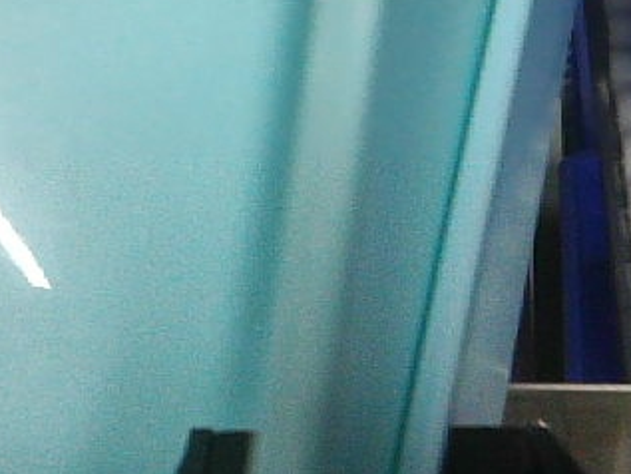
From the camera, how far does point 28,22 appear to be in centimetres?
18.9

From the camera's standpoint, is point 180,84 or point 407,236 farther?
point 180,84

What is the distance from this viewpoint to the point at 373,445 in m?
0.089

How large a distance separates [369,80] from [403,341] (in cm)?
2.6

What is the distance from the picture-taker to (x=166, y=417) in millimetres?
190

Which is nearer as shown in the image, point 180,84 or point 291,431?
point 291,431

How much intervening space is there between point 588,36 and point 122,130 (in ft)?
1.508

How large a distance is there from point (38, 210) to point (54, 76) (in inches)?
1.02

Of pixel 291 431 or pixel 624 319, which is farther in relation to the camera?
pixel 624 319

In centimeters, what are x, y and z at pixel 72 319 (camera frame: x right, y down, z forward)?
(-4.7, 1.6, 19.4)

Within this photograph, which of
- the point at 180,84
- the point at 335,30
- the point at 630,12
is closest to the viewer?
the point at 335,30

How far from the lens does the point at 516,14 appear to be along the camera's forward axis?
0.103 metres

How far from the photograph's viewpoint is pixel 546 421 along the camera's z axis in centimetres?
39.7

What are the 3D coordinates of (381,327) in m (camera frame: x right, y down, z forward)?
(0.006, 0.008, 0.089)

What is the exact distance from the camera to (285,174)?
184 millimetres

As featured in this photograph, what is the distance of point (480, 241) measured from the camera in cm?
10.4

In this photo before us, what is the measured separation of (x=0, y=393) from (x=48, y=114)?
0.057 metres

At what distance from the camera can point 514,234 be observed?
0.151 metres

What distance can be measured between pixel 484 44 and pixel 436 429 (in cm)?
4.0

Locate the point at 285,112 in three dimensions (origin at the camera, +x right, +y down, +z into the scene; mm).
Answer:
(-5, -23, 181)

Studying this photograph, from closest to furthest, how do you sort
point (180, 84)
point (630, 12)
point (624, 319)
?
1. point (180, 84)
2. point (624, 319)
3. point (630, 12)

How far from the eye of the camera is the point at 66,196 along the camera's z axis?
0.630ft
